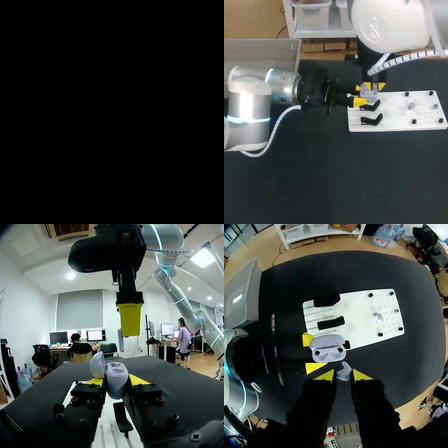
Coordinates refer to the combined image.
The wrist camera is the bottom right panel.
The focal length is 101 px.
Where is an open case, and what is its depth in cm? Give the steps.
Location: (327, 352)
Edge pixels: (311, 351), (343, 346)
Size in pixels = sqrt((343 - 311)**2 + (351 - 346)**2) = 32 px
Actual size ~ 4.7 cm
Depth = focal length * actual size / size in pixels = 101 * 4.7 / 32 = 14.8 cm
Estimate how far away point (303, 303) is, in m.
0.25
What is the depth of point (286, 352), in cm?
25.5
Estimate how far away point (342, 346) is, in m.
0.14
